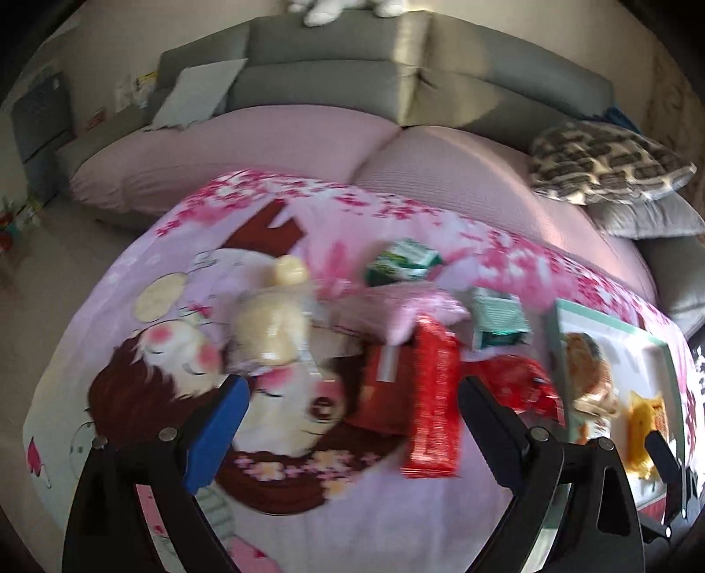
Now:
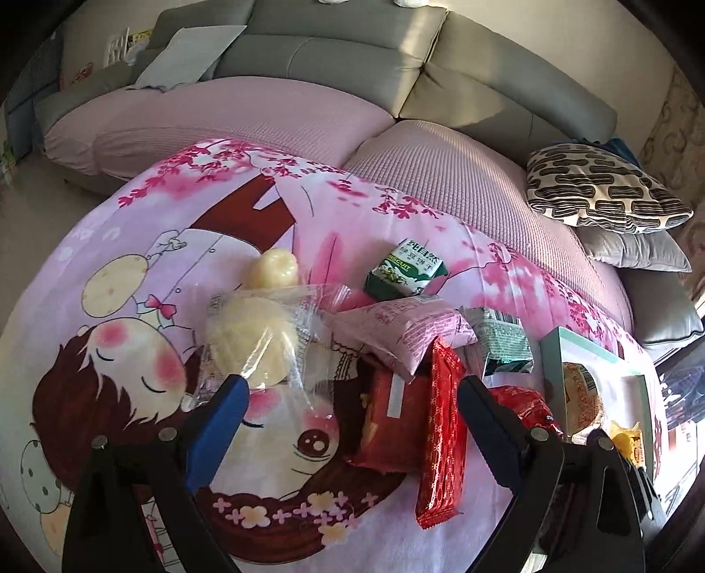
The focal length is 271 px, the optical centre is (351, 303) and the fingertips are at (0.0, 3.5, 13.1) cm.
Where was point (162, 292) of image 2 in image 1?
[200, 298]
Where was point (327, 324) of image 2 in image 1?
[329, 311]
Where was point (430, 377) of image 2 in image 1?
[414, 346]
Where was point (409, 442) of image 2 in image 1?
[404, 406]
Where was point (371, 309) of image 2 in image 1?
[363, 294]
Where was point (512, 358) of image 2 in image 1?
[505, 330]
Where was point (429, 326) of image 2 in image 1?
[409, 303]
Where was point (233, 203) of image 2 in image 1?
[253, 225]
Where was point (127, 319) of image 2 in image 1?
[172, 321]
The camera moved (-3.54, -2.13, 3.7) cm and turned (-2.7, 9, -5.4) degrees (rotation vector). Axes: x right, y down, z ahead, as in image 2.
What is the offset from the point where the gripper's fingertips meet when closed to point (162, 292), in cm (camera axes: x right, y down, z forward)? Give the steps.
Match in image 1: (200, 298)
Lens distortion: significant, but it mostly cancels in the depth
Corrected for the turn = (200, 298) rotated by (2.7, -9, 5.4) degrees = (140, 266)
Parallax in y = 266 − 292 = -26 px
Pixels from centre = 266 − 303 = -37 px
Depth = (focal length × move down − pixels from centre × move ahead) ÷ parallax = (271 × (-2.13) − (-37) × 3.7) ÷ (-26) = (-577.23 − (-136.9)) ÷ (-26) = -440.33 ÷ (-26) = 16.9 cm
Right of the camera ≈ -14.3 cm
Down from the camera ≈ -0.9 cm
Offset = (right, down, depth) − fingertips = (-14.3, -0.9, 16.9) − (0.0, 3.5, 13.1) = (-14.3, -4.4, 3.8) cm
If I closed now, would that point be between the fingertips? no
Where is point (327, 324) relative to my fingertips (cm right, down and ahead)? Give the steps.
Match in image 1: (329, 311)
Lens distortion: small
Corrected for the turn = (329, 311) rotated by (2.7, -9, 5.4) degrees = (285, 294)
Parallax in x = 285 − 327 = -42 px
Pixels from centre = 285 − 351 = -66 px
Depth = (focal length × move right − pixels from centre × move ahead) ÷ parallax = (271 × (-3.54) − (-66) × 3.7) ÷ (-42) = (-959.34 − (-244.2)) ÷ (-42) = -715.14 ÷ (-42) = 17.0 cm
Right of the camera = (x − centre x) × depth ÷ focal length = (327 − 351) × 17.0 ÷ 271 = -1.5 cm
Down from the camera = (y − centre y) × depth ÷ focal length = (324 − 303) × 17.0 ÷ 271 = 1.3 cm
Offset = (right, down, depth) − fingertips = (-1.5, 1.3, 17.0) − (0.0, 3.5, 13.1) = (-1.5, -2.2, 3.9) cm
If I closed now, would that point be between the fingertips? no
